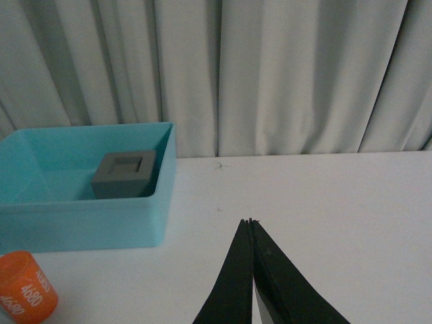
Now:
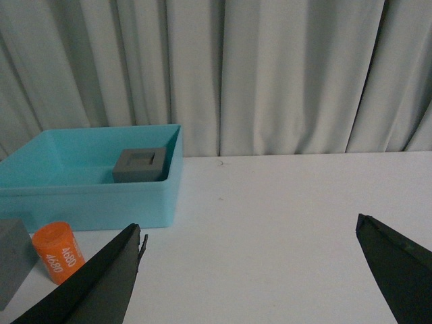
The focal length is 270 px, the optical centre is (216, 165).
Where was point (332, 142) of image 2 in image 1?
[344, 141]
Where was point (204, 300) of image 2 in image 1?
out of view
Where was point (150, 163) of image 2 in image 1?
[136, 170]
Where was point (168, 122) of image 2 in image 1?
[159, 119]
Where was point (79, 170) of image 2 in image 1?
[59, 174]
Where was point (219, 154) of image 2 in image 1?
[216, 154]
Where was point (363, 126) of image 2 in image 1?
[380, 124]
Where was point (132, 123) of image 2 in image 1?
[118, 120]
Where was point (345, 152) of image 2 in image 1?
[359, 151]
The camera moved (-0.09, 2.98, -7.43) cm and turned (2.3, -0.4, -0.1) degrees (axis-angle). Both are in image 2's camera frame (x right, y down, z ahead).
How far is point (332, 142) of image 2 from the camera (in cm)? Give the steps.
Match in image 1: (344, 141)
Lens distortion: small
With the camera's turn undone = (344, 141) rotated by (-2.3, 0.4, 0.1) degrees = (346, 152)
Parallax in x = 346 - 332 = 14 px
Pixels from centre = 346 - 216 = 130 px
Depth = (focal length * move right - pixels from centre * move ahead) / parallax = (270 * (-0.09) - 130 * (-7.43)) / 14 = (-24.3 - (-965.9)) / 14 = 941.6 / 14 = 67.3 cm
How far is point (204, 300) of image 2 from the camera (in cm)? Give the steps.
Match in image 1: out of view, so can't triangulate
Depth by eye: about 36.2 cm
